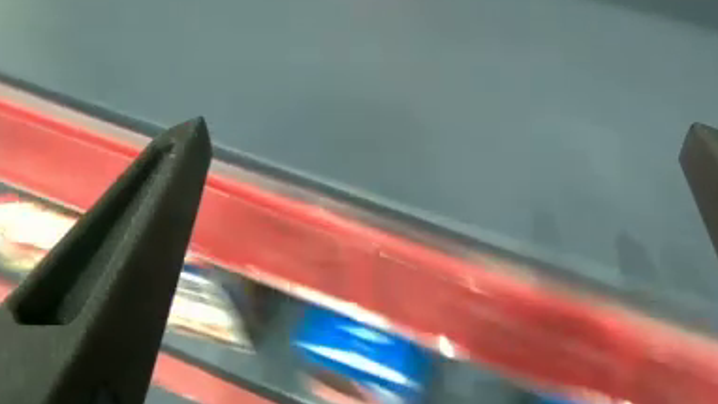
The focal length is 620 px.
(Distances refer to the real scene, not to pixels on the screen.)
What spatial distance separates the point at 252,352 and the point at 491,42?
15.32 inches

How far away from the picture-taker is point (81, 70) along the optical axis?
9.26 inches

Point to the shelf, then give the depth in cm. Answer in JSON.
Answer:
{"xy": [561, 29], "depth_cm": 23.3}

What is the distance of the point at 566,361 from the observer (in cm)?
19.0

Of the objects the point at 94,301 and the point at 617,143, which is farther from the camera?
the point at 617,143

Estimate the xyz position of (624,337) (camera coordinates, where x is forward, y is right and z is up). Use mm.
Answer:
(176, 78, -39)

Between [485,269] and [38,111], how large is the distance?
168 millimetres

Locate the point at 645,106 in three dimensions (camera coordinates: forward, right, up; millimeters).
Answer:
(212, 103, 34)

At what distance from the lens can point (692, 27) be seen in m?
0.23

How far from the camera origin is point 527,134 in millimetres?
208

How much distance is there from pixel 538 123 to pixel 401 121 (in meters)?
0.05

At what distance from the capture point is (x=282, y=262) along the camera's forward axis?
21.7 centimetres

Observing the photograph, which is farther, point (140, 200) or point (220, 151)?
point (220, 151)

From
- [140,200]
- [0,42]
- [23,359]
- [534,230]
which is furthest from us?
[0,42]

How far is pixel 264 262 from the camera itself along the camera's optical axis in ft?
0.73

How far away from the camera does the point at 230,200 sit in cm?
21.0

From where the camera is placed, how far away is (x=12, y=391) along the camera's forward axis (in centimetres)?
7.1

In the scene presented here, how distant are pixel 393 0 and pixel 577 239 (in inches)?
4.87
